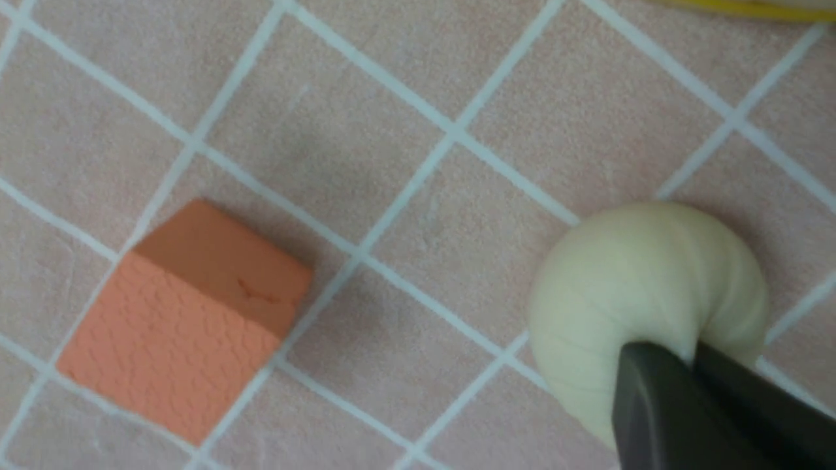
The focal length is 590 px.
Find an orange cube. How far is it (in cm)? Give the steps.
Pixel: (187, 324)
Opposite edges: (130, 410), (248, 229)
Span in the image = sqrt((248 - 130)**2 + (410 - 229)**2) = 216 px
Real span ~ 4.7 cm
Depth = focal length * real span / span in the image = 590 * 4.7 / 216 = 12.8 cm
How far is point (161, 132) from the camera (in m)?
0.138
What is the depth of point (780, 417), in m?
0.085
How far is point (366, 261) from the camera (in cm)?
14.5
